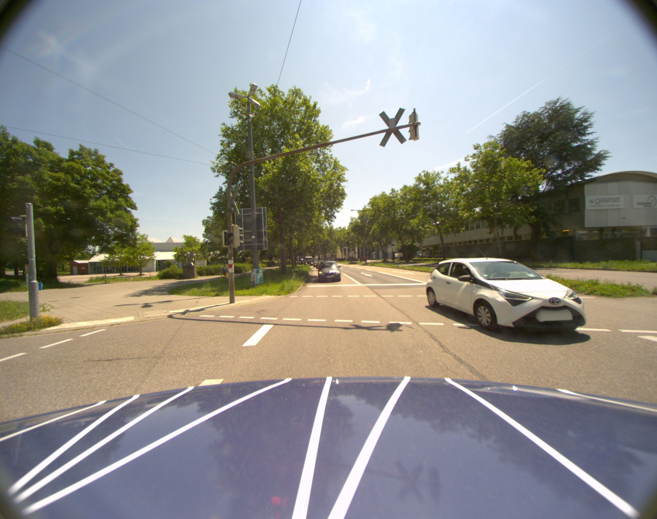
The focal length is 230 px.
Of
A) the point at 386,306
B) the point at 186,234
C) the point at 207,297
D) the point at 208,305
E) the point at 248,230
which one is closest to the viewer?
the point at 386,306

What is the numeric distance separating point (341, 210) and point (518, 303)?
2101cm

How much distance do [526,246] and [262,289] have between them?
3743 centimetres

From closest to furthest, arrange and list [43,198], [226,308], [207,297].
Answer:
1. [226,308]
2. [207,297]
3. [43,198]

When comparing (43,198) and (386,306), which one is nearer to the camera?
(386,306)

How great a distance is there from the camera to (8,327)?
6815mm

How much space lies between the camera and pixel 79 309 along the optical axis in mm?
9543

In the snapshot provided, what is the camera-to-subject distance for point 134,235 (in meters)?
24.6

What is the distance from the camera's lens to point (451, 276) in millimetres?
5852

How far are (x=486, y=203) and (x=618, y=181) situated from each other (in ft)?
51.8

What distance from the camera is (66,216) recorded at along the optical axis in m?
18.3

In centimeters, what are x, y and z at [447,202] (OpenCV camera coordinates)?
(1688, -851, 3318)

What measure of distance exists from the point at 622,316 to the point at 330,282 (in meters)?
13.1

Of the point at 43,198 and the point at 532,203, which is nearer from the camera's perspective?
the point at 43,198

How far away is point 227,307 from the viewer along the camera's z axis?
8.88 meters

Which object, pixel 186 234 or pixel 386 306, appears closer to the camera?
pixel 386 306

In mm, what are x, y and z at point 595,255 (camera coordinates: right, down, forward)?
(28420, -755, 24730)

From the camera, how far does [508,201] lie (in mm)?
22505

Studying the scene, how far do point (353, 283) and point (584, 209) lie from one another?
93.6 feet

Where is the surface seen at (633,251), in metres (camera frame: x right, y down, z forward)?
(28.72, -1.05, 21.82)

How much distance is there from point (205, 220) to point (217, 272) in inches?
696

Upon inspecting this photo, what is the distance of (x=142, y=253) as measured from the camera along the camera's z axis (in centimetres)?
5173

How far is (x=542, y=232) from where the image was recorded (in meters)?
25.3
